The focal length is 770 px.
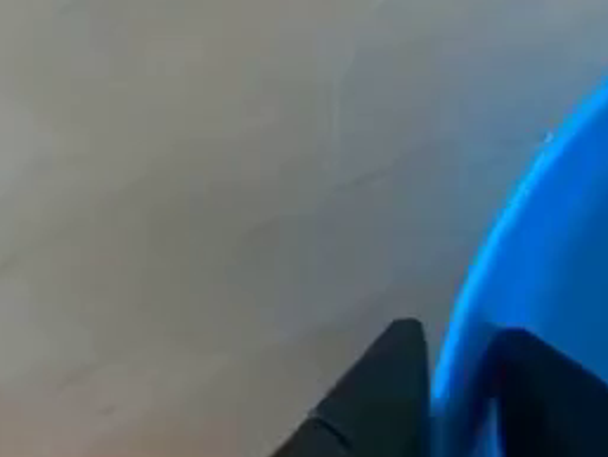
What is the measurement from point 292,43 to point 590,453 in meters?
0.08

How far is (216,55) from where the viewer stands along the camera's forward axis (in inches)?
4.80

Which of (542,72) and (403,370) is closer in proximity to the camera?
(403,370)

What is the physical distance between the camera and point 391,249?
0.12m

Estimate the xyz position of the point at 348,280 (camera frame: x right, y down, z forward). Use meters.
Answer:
(0.008, 0.008, 0.125)

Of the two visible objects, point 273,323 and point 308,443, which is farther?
point 273,323

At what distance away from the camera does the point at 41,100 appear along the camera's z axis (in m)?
0.13

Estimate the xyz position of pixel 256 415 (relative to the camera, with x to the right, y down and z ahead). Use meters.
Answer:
(-0.008, 0.032, 0.133)

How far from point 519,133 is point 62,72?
73mm

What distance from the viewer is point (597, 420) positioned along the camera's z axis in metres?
0.07

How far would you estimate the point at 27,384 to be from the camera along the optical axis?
14.0 centimetres

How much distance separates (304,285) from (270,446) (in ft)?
0.10

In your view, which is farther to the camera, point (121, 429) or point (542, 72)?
point (121, 429)

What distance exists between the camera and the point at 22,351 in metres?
0.14

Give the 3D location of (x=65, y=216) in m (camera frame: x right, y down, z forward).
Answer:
(-0.039, -0.002, 0.132)

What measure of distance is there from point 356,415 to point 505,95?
61 mm

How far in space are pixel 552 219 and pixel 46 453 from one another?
0.10 metres

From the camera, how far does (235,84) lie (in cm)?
12.2

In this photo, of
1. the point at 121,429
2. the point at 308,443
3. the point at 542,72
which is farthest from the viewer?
the point at 121,429

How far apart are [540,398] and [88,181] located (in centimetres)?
8.2

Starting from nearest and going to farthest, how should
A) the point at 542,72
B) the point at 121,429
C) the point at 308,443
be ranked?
1. the point at 308,443
2. the point at 542,72
3. the point at 121,429

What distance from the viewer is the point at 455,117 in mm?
117

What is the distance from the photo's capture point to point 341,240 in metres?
0.12
